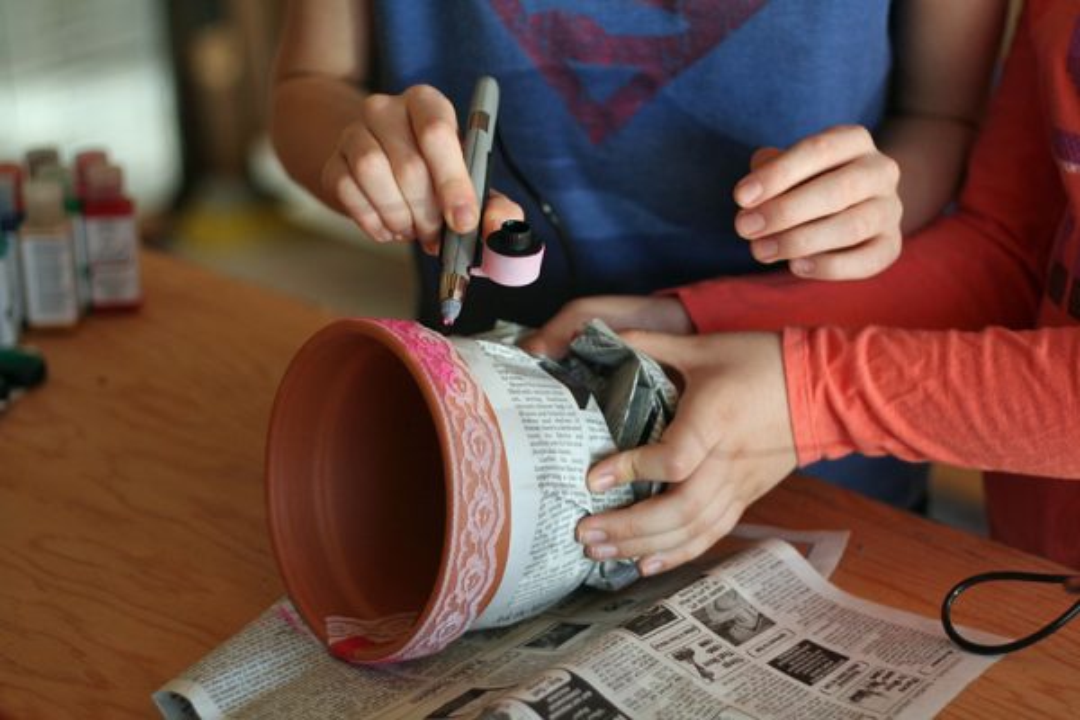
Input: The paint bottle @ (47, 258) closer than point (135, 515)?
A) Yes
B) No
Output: B
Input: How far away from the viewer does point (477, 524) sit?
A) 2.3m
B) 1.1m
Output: B
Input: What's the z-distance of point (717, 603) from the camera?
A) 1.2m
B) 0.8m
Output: A
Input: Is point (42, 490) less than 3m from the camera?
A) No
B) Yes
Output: B
